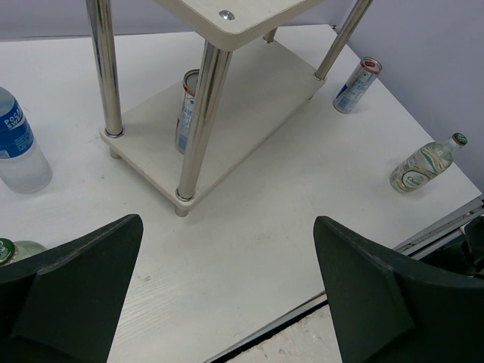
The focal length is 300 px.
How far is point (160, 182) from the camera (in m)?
0.450
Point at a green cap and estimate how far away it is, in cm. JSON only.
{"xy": [459, 138], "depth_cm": 53.9}
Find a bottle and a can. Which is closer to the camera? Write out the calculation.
Bottle: at (431, 160), depth ~ 57.8 cm
Can: at (367, 71), depth ~ 65.3 cm
Comparison: 57.8 < 65.3
Closer: bottle
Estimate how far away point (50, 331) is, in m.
0.078
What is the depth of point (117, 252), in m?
0.120
